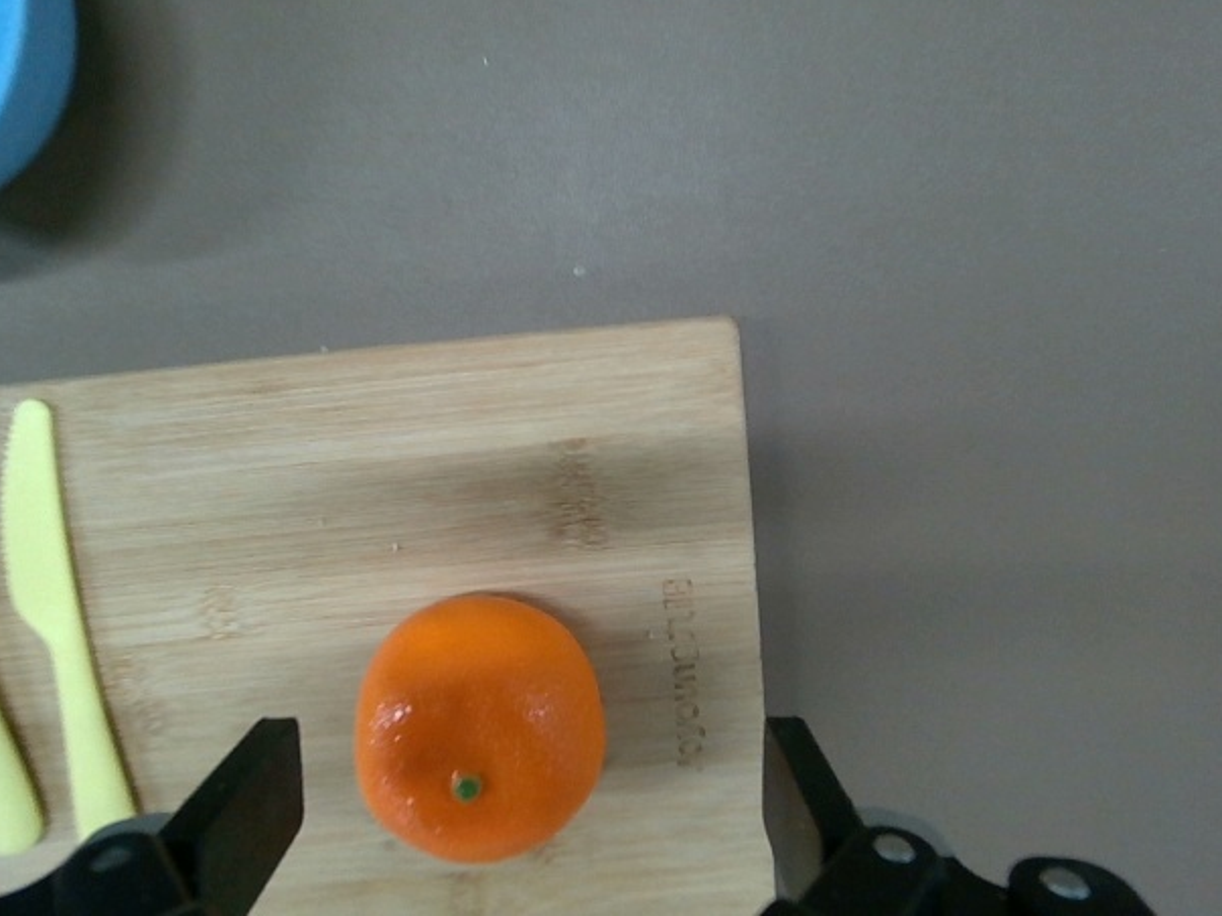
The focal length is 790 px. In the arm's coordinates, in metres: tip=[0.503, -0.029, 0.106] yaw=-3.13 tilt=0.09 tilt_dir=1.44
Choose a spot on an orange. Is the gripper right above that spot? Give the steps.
Orange: pixel (481, 714)
Where the gripper would land: (556, 574)
Error right in the picture ≈ -0.019 m
Error up in the picture ≈ -0.021 m
Picture right, in the arm's axes = (cos(yaw), sin(yaw)) = (cos(-3.13), sin(-3.13)) = (-1.000, -0.012)
Picture up, in the arm's axes = (-sin(yaw), cos(yaw)) = (0.012, -1.000)
Move = error right × picture right + error up × picture up = -0.019 × (-1.000, -0.012) + (-0.021) × (0.012, -1.000) = (0.019, 0.021) m
Target = tip + move = (0.503, -0.029) + (0.019, 0.021) = (0.522, -0.008) m
Length of the move = √(0.019² + 0.021²) = 0.028 m
Lined up (within 0.02 m)? 0.028 ≥ 0.02, so no
